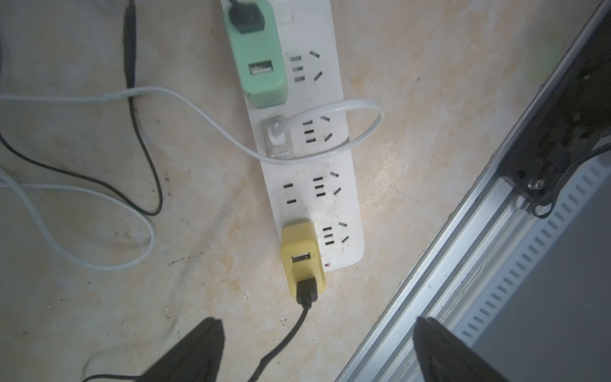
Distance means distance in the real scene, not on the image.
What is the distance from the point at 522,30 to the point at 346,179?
0.675ft

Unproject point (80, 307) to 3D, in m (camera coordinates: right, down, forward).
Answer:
(-0.215, 0.100, 0.201)

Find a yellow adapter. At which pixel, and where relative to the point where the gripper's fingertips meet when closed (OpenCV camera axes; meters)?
(302,254), offset (-0.004, -0.011, 0.053)

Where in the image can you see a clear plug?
(275,139)

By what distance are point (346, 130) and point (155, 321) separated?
0.830 ft

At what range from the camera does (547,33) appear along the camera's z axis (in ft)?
0.65

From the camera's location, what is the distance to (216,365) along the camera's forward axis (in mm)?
86

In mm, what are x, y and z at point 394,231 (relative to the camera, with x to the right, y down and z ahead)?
(90, 37, 223)

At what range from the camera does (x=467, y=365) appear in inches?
2.47

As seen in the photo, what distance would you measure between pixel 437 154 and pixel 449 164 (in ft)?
0.06

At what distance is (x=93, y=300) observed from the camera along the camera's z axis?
20.1 centimetres

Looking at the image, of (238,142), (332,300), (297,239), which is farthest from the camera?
(332,300)

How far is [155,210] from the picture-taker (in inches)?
7.52

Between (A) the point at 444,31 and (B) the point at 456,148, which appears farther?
(B) the point at 456,148

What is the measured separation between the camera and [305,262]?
0.15m

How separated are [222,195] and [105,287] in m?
0.14

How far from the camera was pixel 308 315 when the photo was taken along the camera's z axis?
0.23 metres

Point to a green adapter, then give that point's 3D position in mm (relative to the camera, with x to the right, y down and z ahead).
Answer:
[261,60], at (-25, -67, 114)

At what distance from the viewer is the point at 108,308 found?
205 millimetres

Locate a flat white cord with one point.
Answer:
(198,109)

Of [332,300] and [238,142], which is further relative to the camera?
[332,300]
